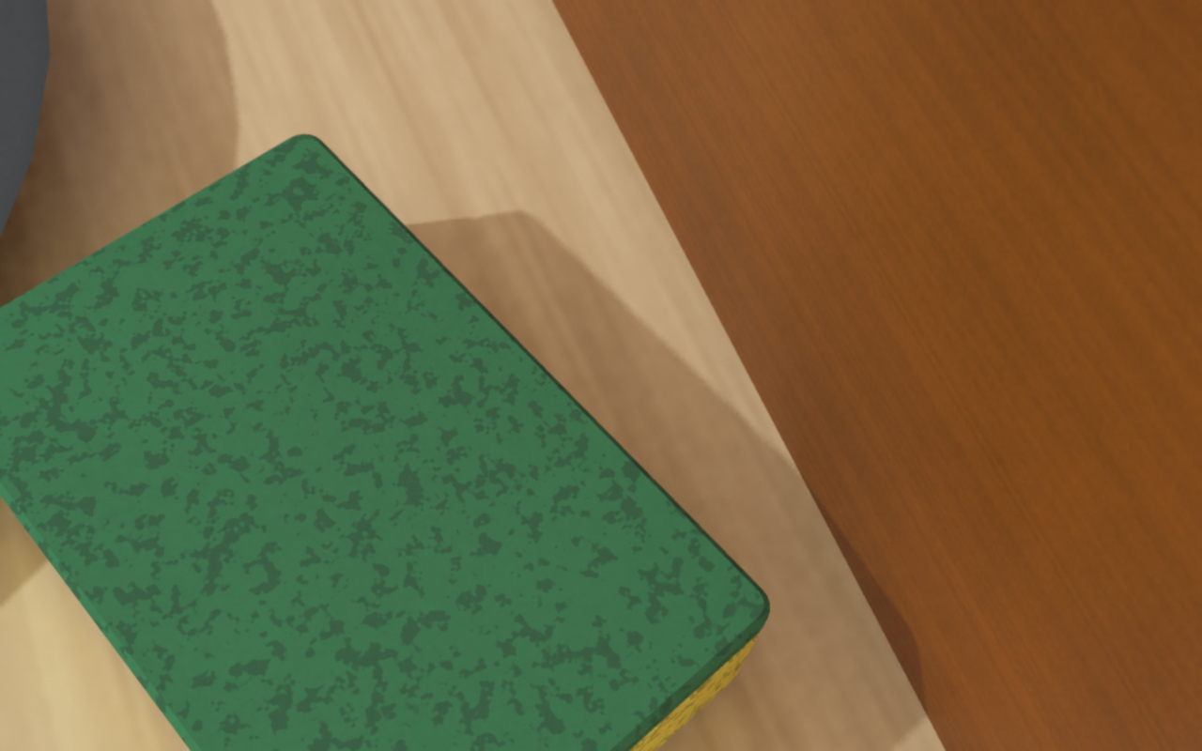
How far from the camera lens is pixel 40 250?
0.223m

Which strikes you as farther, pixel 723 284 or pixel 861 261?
pixel 723 284

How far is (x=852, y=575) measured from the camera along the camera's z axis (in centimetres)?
20.4

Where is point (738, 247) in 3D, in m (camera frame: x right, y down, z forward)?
(0.022, -0.020, 0.208)

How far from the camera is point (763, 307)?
20.6cm

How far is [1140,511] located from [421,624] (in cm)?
8.6

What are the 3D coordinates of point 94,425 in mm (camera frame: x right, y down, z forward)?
(-68, 7, 177)

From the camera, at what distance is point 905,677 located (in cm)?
19.7

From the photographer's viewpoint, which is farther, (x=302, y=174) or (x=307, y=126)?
(x=307, y=126)

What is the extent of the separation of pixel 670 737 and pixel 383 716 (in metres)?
0.048

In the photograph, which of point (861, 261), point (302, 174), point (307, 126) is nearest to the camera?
point (861, 261)

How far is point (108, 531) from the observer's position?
169mm

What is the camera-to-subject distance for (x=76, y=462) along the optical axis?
0.571ft

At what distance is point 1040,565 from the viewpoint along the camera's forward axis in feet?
0.496

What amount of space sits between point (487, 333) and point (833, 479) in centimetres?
5.7

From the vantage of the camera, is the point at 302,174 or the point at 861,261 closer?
the point at 861,261

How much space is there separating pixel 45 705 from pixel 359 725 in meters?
0.056

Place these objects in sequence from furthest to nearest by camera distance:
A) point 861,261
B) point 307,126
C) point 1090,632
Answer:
point 307,126 > point 861,261 > point 1090,632

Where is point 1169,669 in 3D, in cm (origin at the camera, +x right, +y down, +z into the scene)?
(5.8, 3.0, 13.4)

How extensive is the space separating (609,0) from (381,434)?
94 mm

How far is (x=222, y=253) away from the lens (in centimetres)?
19.2

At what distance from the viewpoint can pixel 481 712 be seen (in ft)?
0.530

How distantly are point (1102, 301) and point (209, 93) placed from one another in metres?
0.173
